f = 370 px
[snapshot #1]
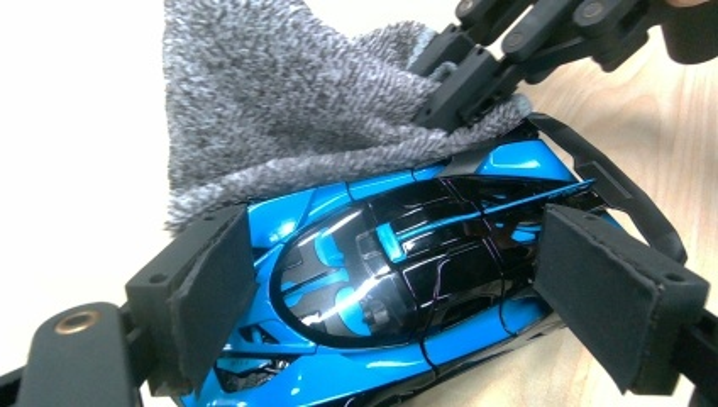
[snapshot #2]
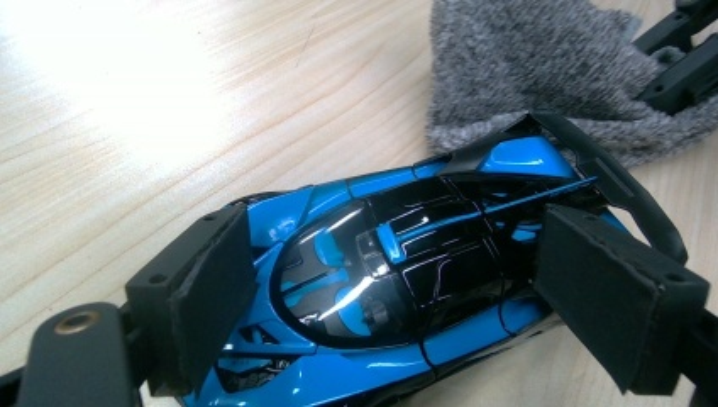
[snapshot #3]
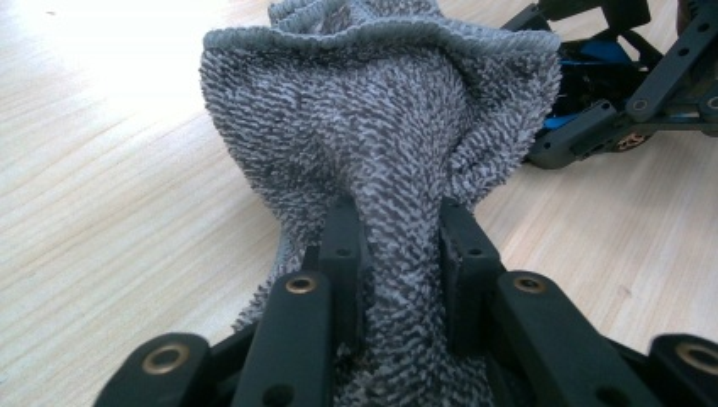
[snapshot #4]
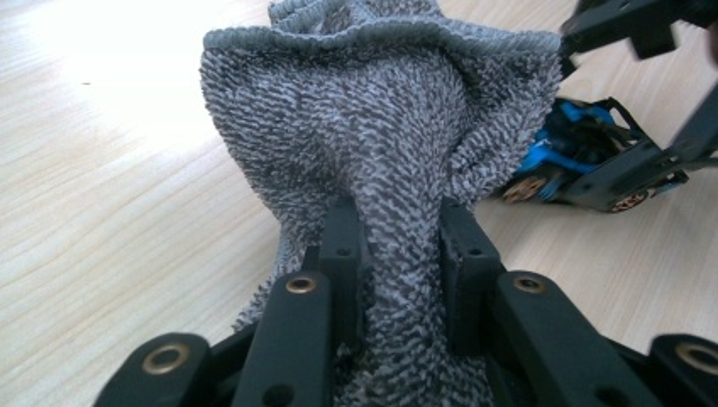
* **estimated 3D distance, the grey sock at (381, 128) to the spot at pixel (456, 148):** 3 cm.
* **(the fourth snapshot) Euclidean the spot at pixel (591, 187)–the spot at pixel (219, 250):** 18 cm.
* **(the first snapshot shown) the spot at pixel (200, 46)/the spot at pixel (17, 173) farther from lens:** The spot at pixel (17, 173).
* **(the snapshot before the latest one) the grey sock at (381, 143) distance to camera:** 9 cm.
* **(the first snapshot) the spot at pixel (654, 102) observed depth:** 22 cm.
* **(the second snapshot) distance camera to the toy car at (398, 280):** 9 cm.
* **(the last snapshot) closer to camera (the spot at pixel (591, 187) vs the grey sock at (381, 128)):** The grey sock at (381, 128).
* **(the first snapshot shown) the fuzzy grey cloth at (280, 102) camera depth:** 12 cm.
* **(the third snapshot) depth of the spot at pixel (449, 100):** 11 cm.
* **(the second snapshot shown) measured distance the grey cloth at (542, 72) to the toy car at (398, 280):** 12 cm.
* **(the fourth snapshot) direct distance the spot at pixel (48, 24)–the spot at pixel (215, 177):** 19 cm.
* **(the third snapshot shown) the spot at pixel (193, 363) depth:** 5 cm.
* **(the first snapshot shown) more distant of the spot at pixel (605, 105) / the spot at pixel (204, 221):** The spot at pixel (605, 105).
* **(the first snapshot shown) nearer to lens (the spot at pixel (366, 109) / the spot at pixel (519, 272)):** The spot at pixel (519, 272).
